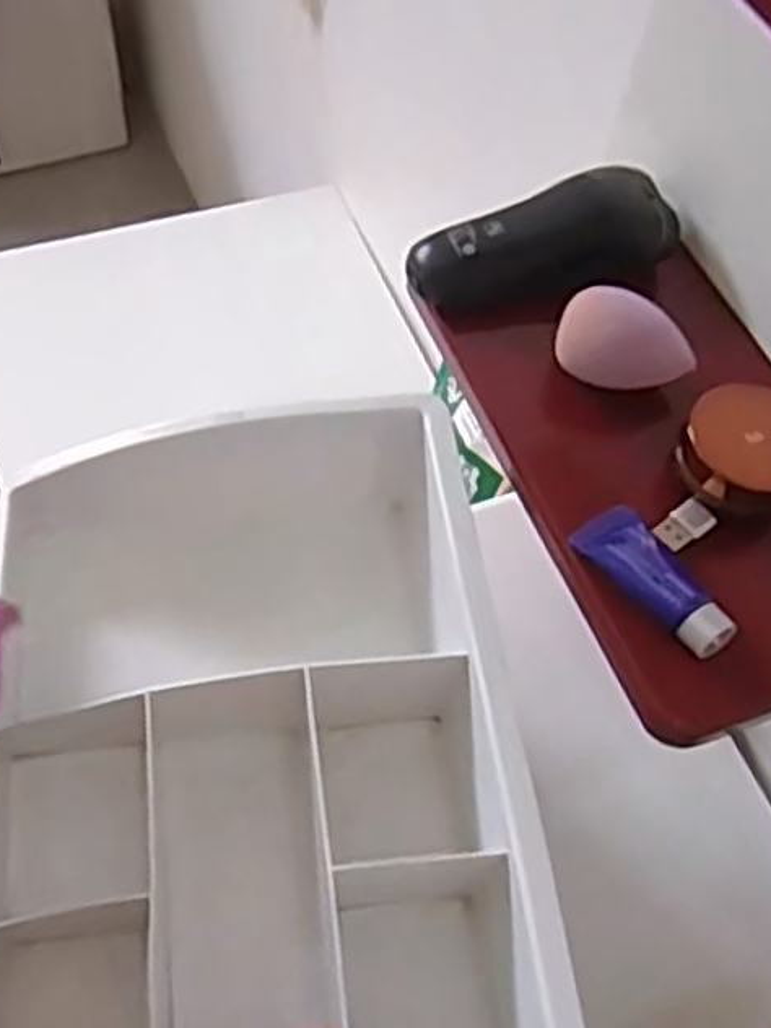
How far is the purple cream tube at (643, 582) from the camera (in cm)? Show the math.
Opposite edges: (590, 519), (730, 642)
True size ≈ 7.0 cm
Apparent size = √((730 − 590)² + (642 − 519)²) = 186 px
Focal length ≈ 1050 px
Distance from the camera = focal length × true size ÷ apparent size = 1050 × 7.0 ÷ 186 = 39.5 cm
